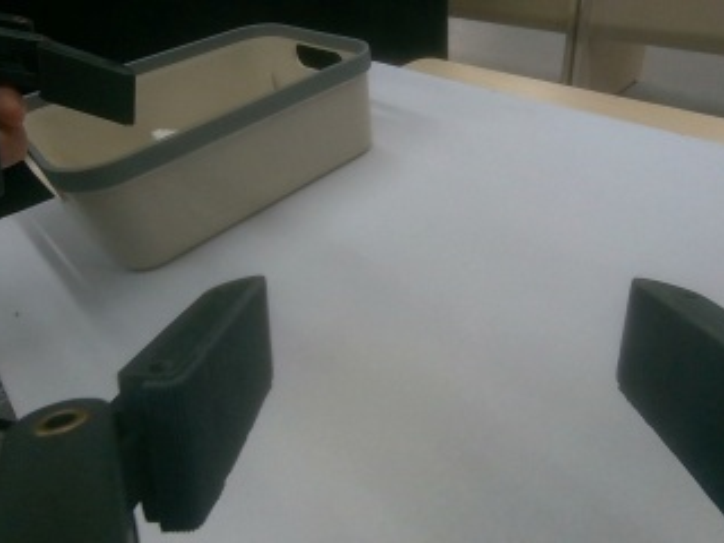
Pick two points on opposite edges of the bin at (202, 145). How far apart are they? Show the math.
True size ≈ 24.8 cm
Edges: (64, 201), (370, 59)
Size in the image = √((370 − 64)² + (201 − 59)²) = 337 px
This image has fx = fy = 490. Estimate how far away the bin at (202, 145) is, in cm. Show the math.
Distance from the camera = focal length × true size ÷ size in the image = 490 × 24.8 ÷ 337 = 36.1 cm
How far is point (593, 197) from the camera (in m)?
0.369
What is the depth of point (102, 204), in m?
0.310
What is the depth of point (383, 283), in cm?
31.9
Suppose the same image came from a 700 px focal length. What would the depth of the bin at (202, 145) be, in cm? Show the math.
Distance from the camera = focal length × true size ÷ size in the image = 700 × 24.8 ÷ 337 = 51.5 cm
